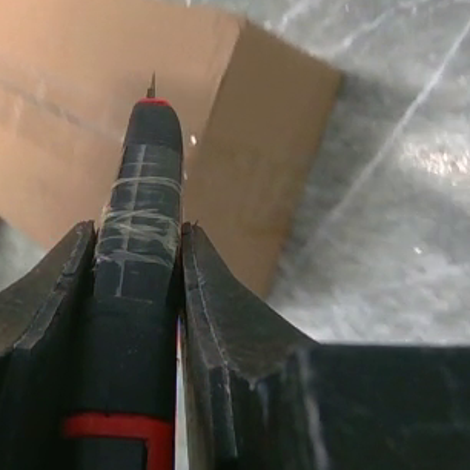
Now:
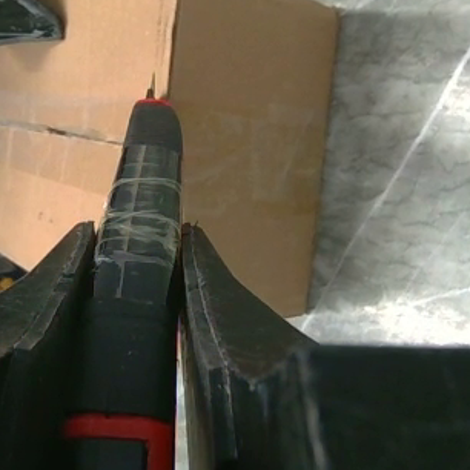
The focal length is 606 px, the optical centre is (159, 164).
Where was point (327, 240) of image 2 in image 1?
[290, 240]
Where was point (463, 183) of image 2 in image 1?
[405, 199]
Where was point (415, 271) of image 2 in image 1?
[363, 267]
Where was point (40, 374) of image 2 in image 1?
on the gripper
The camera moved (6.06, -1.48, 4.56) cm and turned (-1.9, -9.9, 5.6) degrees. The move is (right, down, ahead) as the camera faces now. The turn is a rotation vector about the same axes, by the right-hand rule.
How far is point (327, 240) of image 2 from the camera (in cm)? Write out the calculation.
In image 1: (290, 240)
Lens distortion: small
With the camera's turn undone = (290, 240) rotated by (1.9, 9.9, -5.6) degrees = (411, 204)
Shift in x = 411 - 327 = 84 px
Pixels from centre = 411 - 159 = 252 px
Depth = (focal length * move right - pixels from centre * move ahead) / shift = (606 * 6.06 - 252 * 4.56) / 84 = (3672.36 - 1149.12) / 84 = 2523.24 / 84 = 30.0 cm
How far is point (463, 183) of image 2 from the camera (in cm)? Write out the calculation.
In image 1: (405, 199)
Lens distortion: small
With the camera's turn undone = (405, 199) rotated by (1.9, 9.9, -5.6) degrees = (539, 149)
Shift in x = 539 - 463 = 76 px
Pixels from centre = 539 - 159 = 380 px
Depth = (focal length * move right - pixels from centre * move ahead) / shift = (606 * 6.06 - 380 * 4.56) / 76 = (3672.36 - 1732.8) / 76 = 1939.56 / 76 = 25.5 cm
